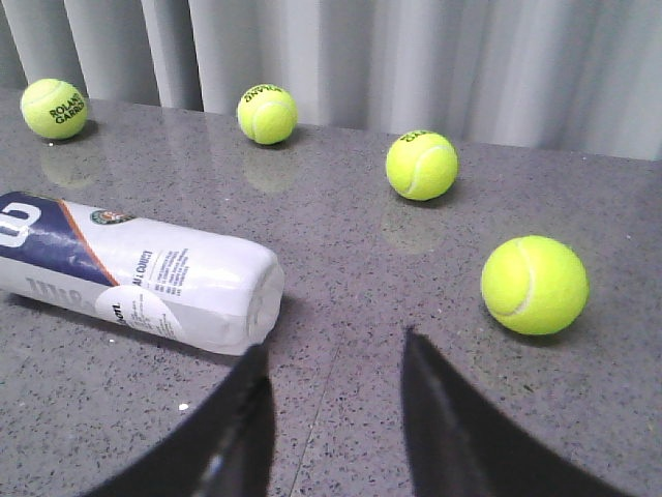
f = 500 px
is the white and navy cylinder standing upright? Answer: no, it's on its side
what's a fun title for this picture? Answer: game, set, scatter
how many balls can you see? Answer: there are four balls.
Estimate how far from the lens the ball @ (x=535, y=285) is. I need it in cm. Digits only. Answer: 32.0
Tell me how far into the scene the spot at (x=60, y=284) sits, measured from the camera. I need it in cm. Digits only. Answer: 31.2
